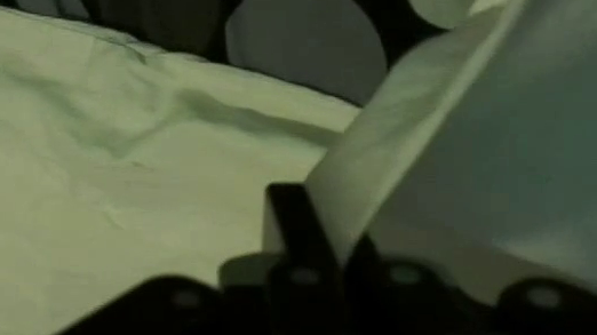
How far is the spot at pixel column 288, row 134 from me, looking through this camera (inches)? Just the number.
16.4
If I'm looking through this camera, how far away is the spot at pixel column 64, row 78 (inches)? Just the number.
17.9
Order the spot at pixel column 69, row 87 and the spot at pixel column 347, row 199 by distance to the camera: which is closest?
spot at pixel column 347, row 199
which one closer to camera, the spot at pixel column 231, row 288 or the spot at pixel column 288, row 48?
spot at pixel column 231, row 288
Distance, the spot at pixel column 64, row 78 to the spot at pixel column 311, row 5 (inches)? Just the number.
5.9
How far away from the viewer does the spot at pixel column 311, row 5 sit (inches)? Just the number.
15.7
